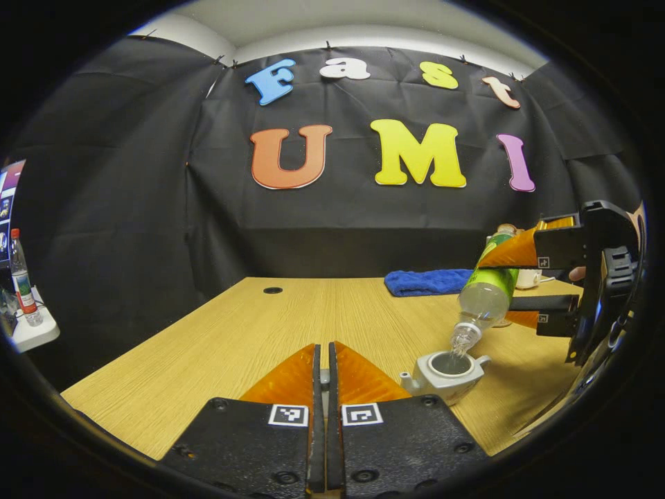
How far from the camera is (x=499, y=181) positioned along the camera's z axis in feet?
1.91

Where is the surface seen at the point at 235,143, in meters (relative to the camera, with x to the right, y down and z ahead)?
(-0.348, -0.442, 0.652)

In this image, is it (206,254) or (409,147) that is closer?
(409,147)

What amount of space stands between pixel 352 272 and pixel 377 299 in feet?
0.62

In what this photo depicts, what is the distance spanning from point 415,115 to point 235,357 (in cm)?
89.8

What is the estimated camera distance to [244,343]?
0.27 m

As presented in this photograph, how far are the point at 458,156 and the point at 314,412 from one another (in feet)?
2.68

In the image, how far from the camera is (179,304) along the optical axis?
1.956ft

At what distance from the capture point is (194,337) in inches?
10.45

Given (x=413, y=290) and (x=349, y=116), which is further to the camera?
(x=349, y=116)

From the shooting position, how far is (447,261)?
0.64 metres

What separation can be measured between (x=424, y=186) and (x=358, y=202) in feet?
0.73

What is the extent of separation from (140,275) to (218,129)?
0.66 meters

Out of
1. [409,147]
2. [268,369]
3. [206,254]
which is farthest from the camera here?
[206,254]

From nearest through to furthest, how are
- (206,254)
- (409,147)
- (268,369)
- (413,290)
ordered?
(268,369), (413,290), (409,147), (206,254)

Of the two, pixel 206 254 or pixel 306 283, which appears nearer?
pixel 306 283

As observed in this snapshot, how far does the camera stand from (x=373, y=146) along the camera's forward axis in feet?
2.07

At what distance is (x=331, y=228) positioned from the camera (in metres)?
0.65

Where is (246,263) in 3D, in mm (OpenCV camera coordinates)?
(-287, 51, 688)

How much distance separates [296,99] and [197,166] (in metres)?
0.47

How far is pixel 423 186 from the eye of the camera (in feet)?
2.04

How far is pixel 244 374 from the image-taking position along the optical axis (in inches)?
7.80

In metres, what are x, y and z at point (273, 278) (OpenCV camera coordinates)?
(-0.185, 0.102, 0.662)
